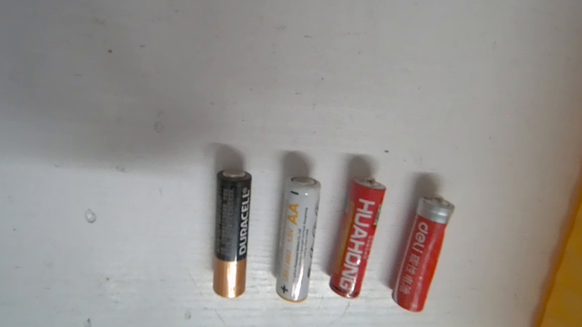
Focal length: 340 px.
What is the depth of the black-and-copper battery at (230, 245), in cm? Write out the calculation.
Real size ≈ 5.0 cm
Opposite edges: (229, 297), (234, 169)
Size in pixels = √((234 - 229)² + (297 - 169)²) = 128 px
Depth = focal length · real size / size in pixels = 340 · 5.0 / 128 = 13.3 cm
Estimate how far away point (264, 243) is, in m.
0.146
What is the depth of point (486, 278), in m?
0.160
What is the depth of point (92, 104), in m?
0.125
